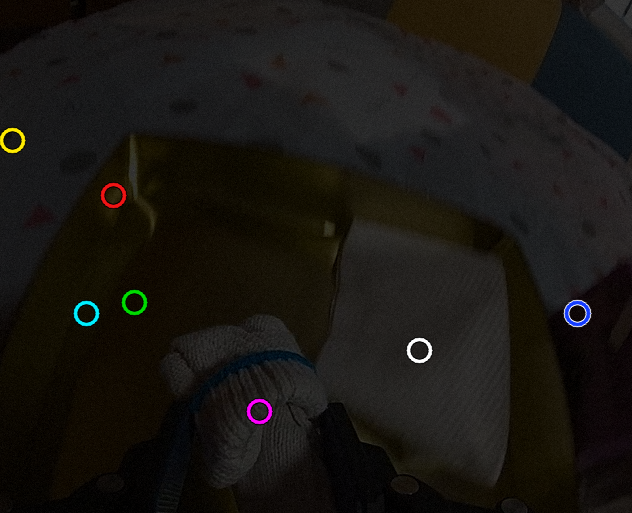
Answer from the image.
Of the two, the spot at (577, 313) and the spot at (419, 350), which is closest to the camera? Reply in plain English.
The spot at (419, 350) is closer.
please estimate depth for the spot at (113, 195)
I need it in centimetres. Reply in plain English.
Somewhere near 20.0 cm.
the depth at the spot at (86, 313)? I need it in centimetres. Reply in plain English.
It's about 17.4 cm away.
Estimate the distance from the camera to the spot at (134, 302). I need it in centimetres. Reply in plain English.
It's about 18.9 cm away.
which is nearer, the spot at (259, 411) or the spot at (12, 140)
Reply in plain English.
The nearer one is the spot at (259, 411).
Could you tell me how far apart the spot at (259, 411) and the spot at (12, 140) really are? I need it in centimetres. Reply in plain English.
It's about 32.5 cm.
